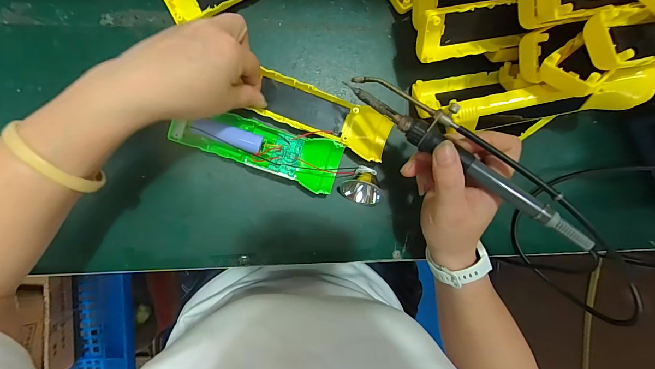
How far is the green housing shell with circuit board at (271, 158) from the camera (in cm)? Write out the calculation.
Edges: (170, 122), (335, 177)
True size across the line of sight ~ 16.8 cm
Size in the image = sqrt((335 - 170)**2 + (177 - 122)**2) = 174 px
Focal length ~ 320 px
Depth = focal length * true size / size in the image = 320 * 16.8 / 174 = 30.9 cm
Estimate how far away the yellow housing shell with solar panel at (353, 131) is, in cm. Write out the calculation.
Edges: (263, 88), (386, 142)
True size across the line of sight ~ 13.2 cm
Size in the image = sqrt((386 - 263)**2 + (142 - 88)**2) = 134 px
Depth = focal length * true size / size in the image = 320 * 13.2 / 134 = 31.5 cm
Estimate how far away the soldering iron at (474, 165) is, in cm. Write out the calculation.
Edges: (345, 84), (592, 249)
True size across the line of sight ~ 22.8 cm
Size in the image = sqrt((592 - 345)**2 + (249 - 84)**2) = 297 px
Depth = focal length * true size / size in the image = 320 * 22.8 / 297 = 24.6 cm
